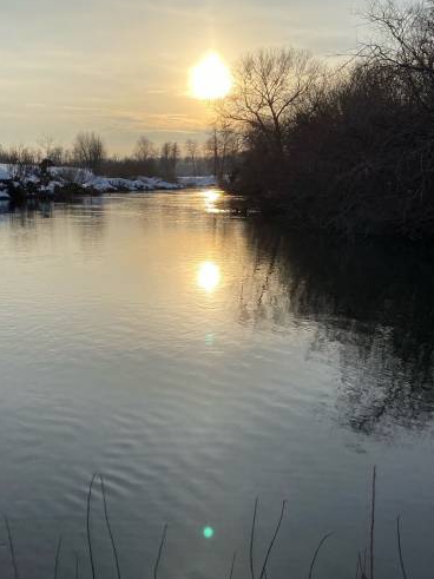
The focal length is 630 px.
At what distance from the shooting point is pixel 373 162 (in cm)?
879

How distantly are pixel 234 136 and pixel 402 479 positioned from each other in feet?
140

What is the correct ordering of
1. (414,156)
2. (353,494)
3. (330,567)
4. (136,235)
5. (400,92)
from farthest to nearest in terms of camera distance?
(136,235), (400,92), (414,156), (353,494), (330,567)

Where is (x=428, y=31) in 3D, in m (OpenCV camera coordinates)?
(4.91, -5.99, 14.95)

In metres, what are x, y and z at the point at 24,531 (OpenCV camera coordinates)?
(-1.56, 1.96, 4.97)

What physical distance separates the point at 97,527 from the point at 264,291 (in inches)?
437

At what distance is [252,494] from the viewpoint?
224 inches

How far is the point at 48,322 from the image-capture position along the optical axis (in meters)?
11.5

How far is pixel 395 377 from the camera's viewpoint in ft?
30.9

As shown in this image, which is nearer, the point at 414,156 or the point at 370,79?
the point at 414,156

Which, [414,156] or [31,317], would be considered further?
[31,317]

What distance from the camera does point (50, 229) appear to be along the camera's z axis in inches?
1184

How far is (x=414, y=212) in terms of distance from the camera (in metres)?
10.9

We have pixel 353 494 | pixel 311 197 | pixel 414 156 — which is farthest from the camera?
pixel 311 197

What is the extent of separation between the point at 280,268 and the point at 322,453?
530 inches

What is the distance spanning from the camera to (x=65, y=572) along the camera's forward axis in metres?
4.49

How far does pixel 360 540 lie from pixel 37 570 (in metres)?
2.54

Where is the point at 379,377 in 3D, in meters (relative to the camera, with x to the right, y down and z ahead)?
(2.41, 1.32, 9.35)

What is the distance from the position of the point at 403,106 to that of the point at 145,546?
25.2ft

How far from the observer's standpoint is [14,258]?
1962 centimetres

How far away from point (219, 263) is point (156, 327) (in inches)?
346

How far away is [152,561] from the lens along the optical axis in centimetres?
465

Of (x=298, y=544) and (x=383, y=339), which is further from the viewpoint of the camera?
(x=383, y=339)
